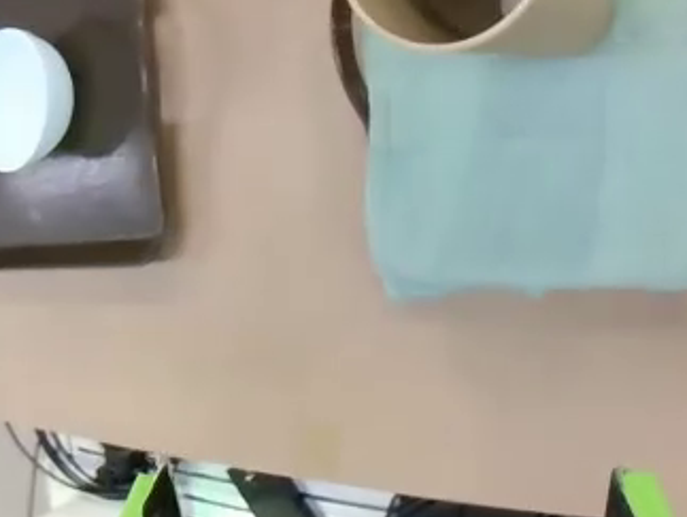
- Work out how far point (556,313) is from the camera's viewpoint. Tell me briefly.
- It's about 17.2 in away.
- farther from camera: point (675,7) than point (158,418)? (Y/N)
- N
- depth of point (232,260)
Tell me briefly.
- Estimated at 21.7 in.
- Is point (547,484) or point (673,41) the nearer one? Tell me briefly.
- Point (673,41), it seems.
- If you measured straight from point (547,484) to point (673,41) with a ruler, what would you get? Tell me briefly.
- Around 10.8 in, point to point.
